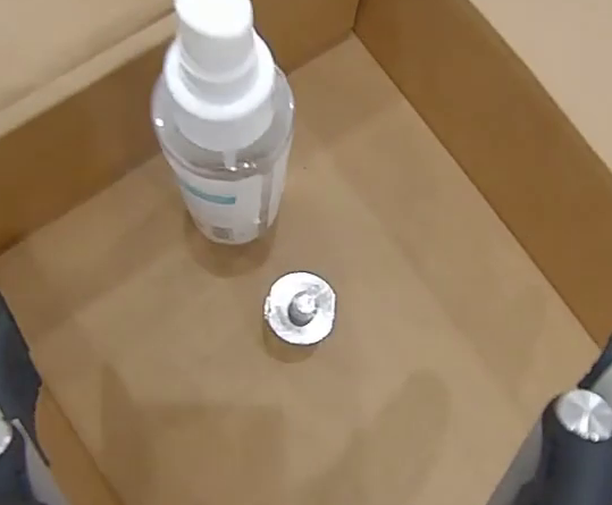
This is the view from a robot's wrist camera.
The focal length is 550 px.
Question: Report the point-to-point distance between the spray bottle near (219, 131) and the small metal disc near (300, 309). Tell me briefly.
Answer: They're about 7.5 centimeters apart.

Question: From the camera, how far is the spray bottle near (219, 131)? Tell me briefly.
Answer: 13.3 centimeters or so.

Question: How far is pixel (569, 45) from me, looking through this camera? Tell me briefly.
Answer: That's 20.6 centimeters.

